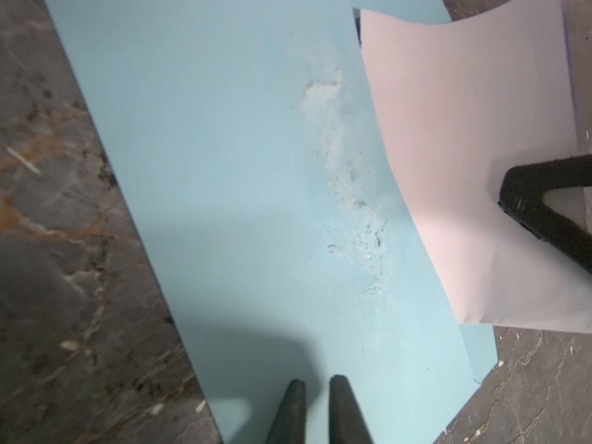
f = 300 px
Q: If you removed whichever of the letter or the envelope is further left in the image, which would remain?
A: the letter
Q: Which way, right or left, should the view swing so the shot moves off the envelope and onto the letter?
A: right
